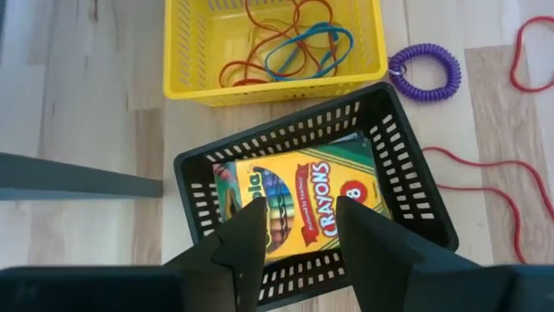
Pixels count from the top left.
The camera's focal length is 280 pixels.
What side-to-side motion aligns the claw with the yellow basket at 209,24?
Left 2.9 in

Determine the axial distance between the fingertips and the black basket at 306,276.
Roughly 2.1 in

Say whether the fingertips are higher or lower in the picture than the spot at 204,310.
Higher

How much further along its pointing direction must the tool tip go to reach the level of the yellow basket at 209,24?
Roughly 7.3 in

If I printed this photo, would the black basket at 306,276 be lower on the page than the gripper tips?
Yes

